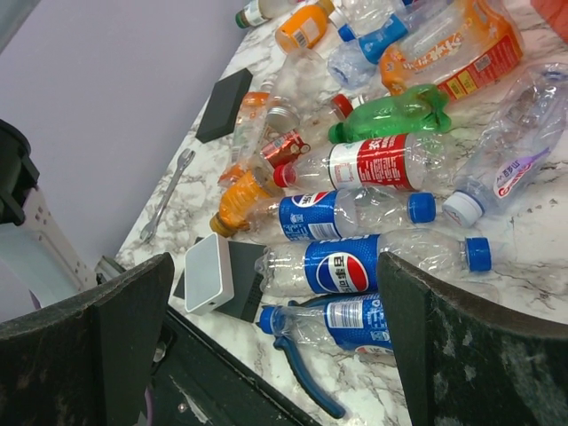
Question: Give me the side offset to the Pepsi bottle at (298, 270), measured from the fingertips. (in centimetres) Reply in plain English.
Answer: From here, 1.9 cm to the right.

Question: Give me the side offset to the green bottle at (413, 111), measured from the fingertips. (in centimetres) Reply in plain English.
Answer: From here, 14.1 cm to the right.

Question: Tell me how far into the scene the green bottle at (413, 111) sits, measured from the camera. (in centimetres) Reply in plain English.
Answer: Close to 36.8 cm.

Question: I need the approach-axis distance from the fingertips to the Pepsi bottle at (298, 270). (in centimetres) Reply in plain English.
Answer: Approx. 10.9 cm.

